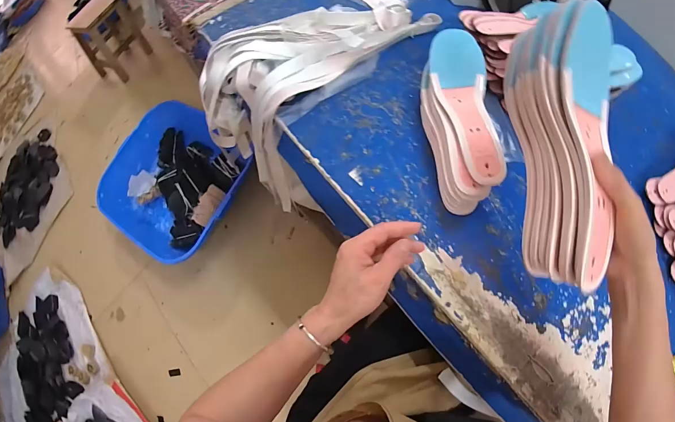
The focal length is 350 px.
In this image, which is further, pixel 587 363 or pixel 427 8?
pixel 427 8

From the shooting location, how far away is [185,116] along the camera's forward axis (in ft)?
4.377

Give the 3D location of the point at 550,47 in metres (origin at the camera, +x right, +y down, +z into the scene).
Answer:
(0.150, -0.129, 0.206)

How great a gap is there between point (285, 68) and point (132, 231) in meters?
0.998

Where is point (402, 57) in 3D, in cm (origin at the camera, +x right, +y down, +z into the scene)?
(10.5, -27.9, 58.3)

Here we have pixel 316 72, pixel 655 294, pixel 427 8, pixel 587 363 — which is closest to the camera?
pixel 655 294

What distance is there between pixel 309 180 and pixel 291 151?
5.9 centimetres

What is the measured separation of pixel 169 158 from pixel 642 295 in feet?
4.695

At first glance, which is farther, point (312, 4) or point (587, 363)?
point (312, 4)

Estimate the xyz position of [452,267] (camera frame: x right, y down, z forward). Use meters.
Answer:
(0.149, 0.073, 0.435)

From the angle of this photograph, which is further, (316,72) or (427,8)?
(427,8)

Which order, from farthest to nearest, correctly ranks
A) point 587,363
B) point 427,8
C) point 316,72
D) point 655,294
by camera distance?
point 427,8 > point 316,72 > point 587,363 > point 655,294

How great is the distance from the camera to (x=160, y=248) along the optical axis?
1126 mm

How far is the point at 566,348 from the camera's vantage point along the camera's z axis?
0.377m

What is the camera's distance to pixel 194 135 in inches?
52.74

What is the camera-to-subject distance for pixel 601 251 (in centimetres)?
22.5

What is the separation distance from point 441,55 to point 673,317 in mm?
577

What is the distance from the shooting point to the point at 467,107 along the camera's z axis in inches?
17.00

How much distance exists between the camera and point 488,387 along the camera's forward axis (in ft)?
1.430

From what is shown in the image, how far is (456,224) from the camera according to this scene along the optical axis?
1.502ft

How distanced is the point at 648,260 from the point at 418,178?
32.9 cm

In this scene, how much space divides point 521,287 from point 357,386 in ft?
0.950

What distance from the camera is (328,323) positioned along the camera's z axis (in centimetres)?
33.5
